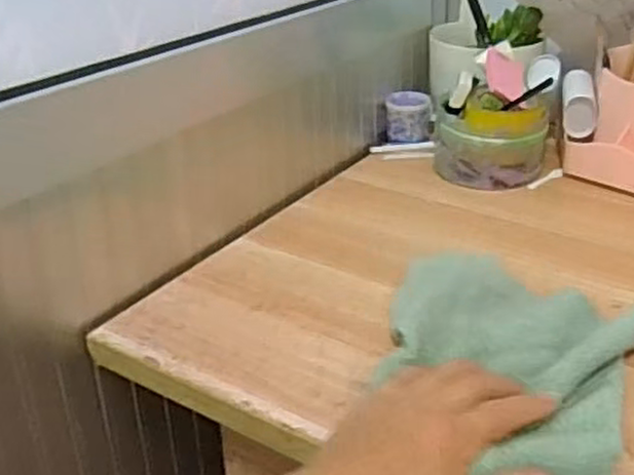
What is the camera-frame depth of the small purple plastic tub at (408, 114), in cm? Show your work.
Edges: (408, 90), (408, 145)
Real size across the view ≈ 6.3 cm
Apparent size = 145 - 90 = 55 px
Focal length ≈ 740 px
Distance from the camera = focal length * real size / apparent size = 740 * 6.3 / 55 = 84.8 cm
